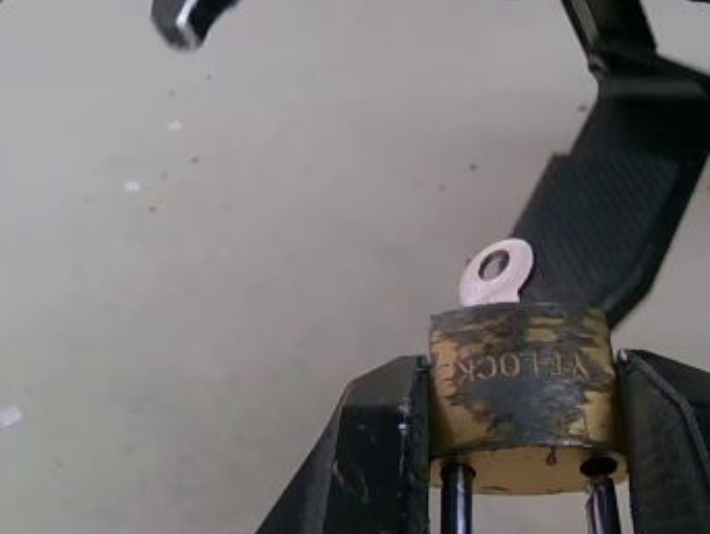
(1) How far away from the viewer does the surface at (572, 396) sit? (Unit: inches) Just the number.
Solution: 3.6
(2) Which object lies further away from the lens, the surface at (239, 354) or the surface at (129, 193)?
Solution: surface at (129, 193)
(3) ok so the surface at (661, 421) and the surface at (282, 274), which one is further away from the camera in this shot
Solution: surface at (282, 274)
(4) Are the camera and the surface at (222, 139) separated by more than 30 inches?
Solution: no
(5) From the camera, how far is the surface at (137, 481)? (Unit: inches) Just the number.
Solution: 7.4
